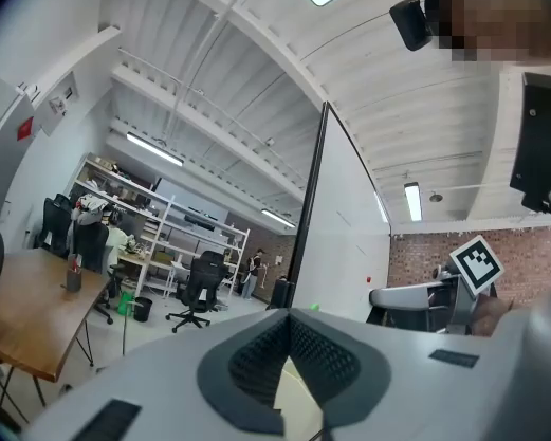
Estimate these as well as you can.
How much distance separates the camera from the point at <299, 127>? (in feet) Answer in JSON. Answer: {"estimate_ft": 8.1}
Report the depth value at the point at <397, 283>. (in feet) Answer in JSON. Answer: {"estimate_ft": 11.5}
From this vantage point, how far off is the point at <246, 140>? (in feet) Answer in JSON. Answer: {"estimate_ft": 10.2}
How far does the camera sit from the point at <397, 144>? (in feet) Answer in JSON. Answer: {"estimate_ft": 7.0}
